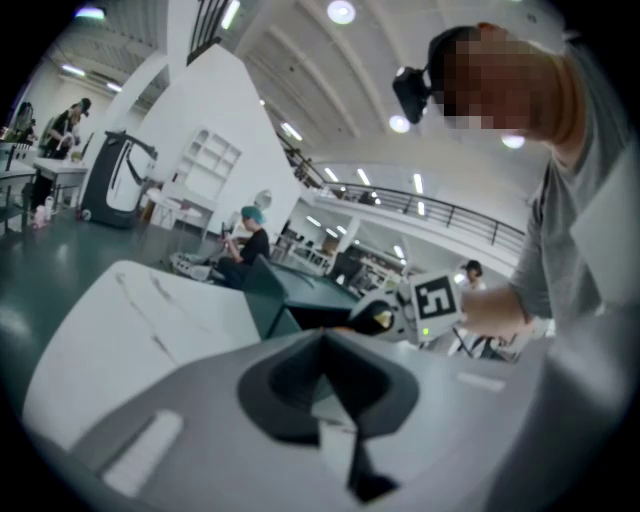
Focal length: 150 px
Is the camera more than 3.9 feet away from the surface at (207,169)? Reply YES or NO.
YES.
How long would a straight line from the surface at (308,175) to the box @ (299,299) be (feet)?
21
